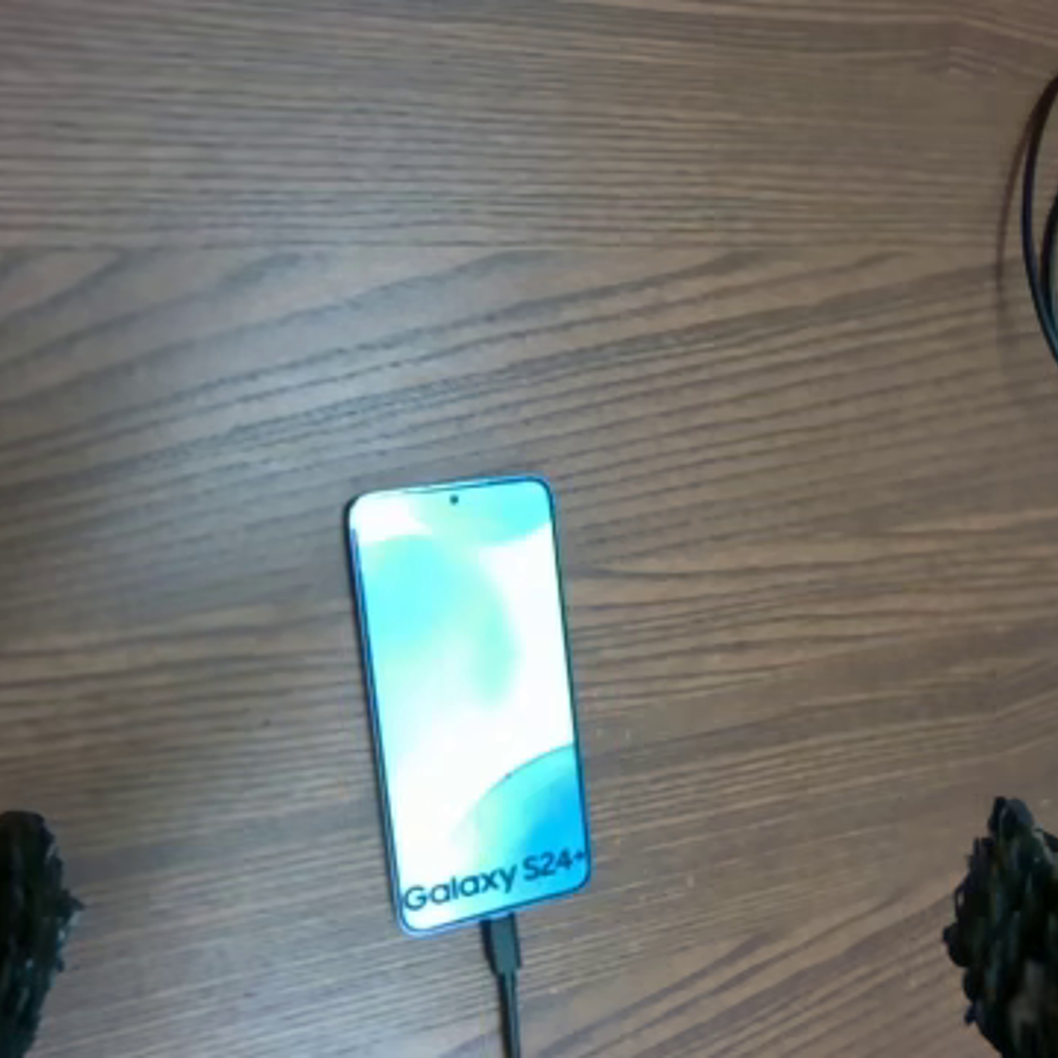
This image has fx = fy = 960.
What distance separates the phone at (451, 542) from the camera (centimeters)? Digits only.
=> 33.7
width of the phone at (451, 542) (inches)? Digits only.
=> 2.9
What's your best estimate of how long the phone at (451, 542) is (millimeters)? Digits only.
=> 157
